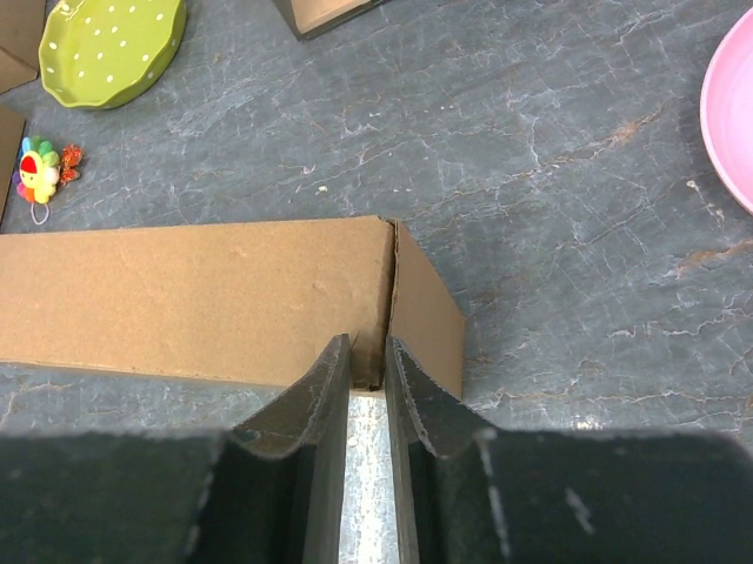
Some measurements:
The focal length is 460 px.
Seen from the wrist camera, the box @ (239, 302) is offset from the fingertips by 1.9 inches left.
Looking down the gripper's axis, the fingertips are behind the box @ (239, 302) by 0.9 inches.
